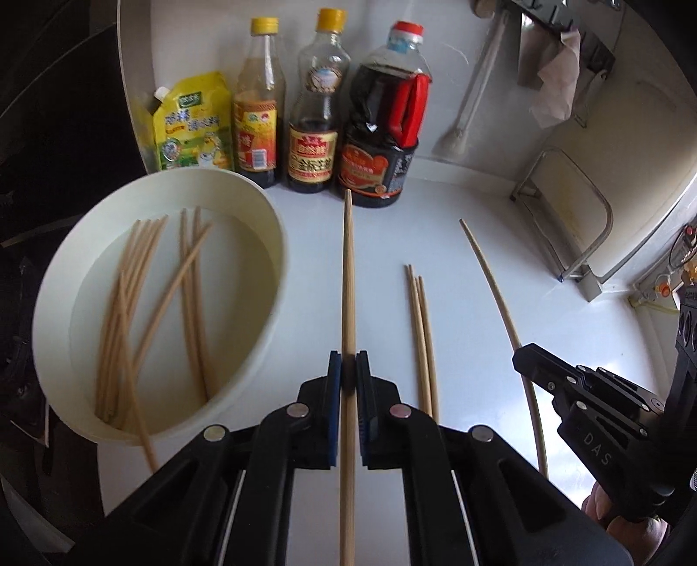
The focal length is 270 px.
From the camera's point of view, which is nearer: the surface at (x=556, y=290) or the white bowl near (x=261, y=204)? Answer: That's the white bowl near (x=261, y=204).
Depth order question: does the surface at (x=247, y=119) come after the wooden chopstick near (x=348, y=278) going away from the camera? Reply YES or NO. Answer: YES
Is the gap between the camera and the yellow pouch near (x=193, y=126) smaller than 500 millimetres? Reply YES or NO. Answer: YES
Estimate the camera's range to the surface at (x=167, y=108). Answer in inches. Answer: Close to 9.8 inches.
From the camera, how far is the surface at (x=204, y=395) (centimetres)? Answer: Its depth is about 18.1 centimetres.
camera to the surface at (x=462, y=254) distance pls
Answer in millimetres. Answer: The camera is 350 millimetres from the surface at (x=462, y=254).
